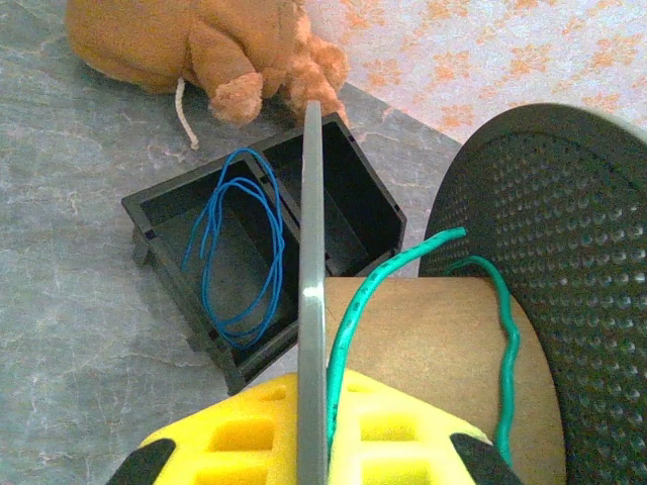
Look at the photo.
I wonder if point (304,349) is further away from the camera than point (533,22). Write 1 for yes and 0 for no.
0
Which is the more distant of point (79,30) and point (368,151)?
point (368,151)
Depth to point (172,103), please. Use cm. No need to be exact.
43
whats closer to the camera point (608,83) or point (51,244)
point (51,244)
